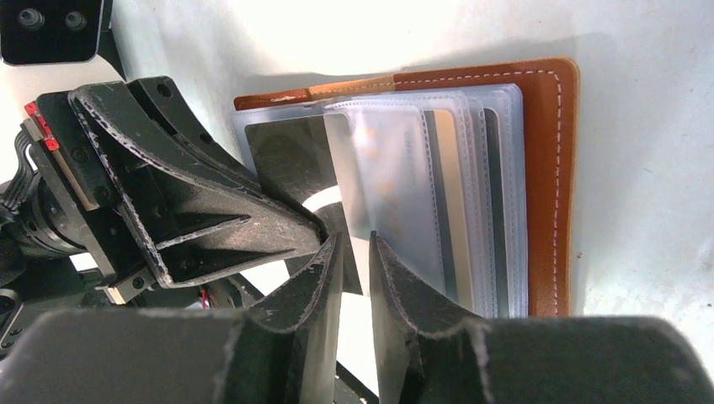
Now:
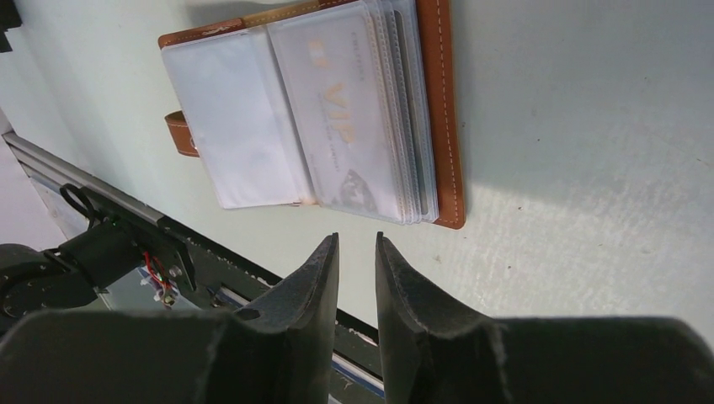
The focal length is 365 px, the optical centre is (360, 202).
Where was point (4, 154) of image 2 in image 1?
hidden
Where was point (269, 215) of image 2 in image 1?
hidden
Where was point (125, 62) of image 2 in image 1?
[204, 113]
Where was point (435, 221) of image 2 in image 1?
hidden
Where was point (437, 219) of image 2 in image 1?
hidden
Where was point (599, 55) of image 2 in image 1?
out of view
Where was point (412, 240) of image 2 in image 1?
hidden
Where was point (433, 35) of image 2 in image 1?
[537, 141]
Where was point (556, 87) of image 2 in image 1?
out of view
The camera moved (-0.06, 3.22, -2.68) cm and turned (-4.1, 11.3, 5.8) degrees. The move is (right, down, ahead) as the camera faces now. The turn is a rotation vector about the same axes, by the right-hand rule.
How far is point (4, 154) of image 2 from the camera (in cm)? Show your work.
Same point in image 1: hidden, so can't triangulate
Depth by eye ~ 54.0 cm
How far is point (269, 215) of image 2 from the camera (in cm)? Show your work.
Same point in image 1: hidden, so can't triangulate
Depth by eye ~ 25.8 cm
